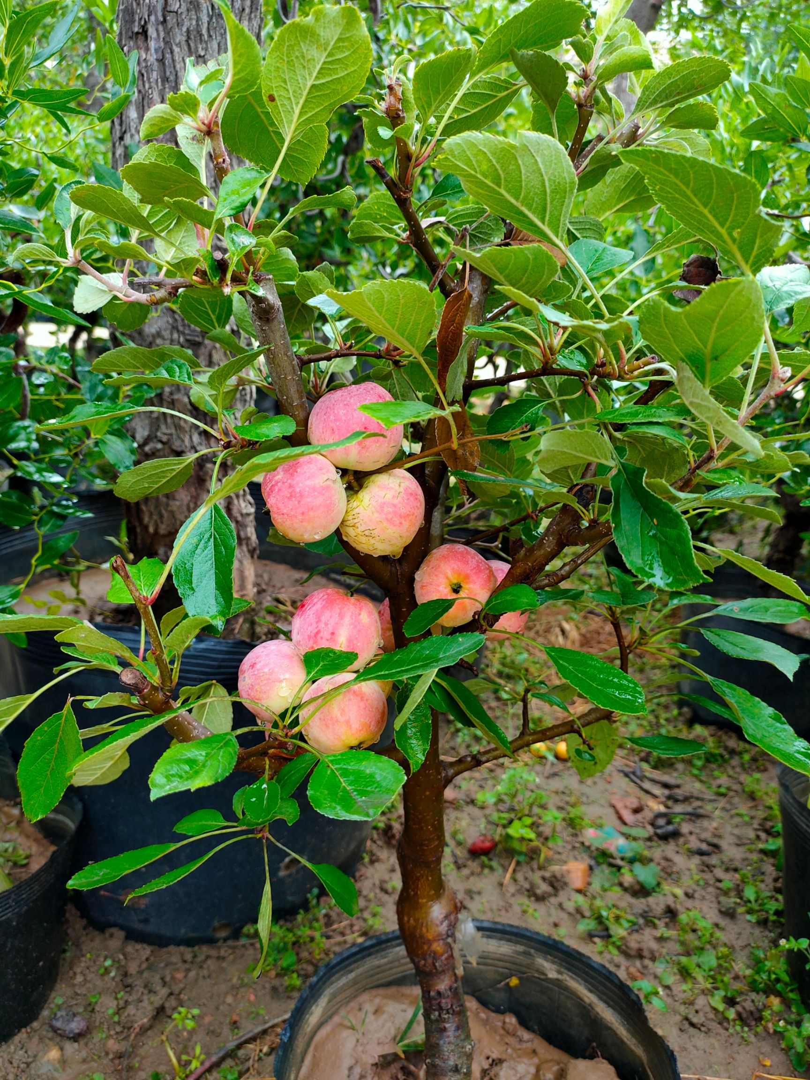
What's the biggest dimension of the large green leaf at (x=709, y=202)? In cm, please.
Answer: Roughly 8.4cm.
What's the minimum gripper opening that fits around the red and yellow apple at (x=455, y=581)? In cm, please.
Answer: Roughly 5.2cm.
Give your best guess for how wide the pink apple at (x=351, y=420) is. In cm, please.
Answer: Around 5.8cm, I'd say.
Range to the red and yellow apple at (x=455, y=581)? In cm, please.
Answer: Maybe 65.3cm.
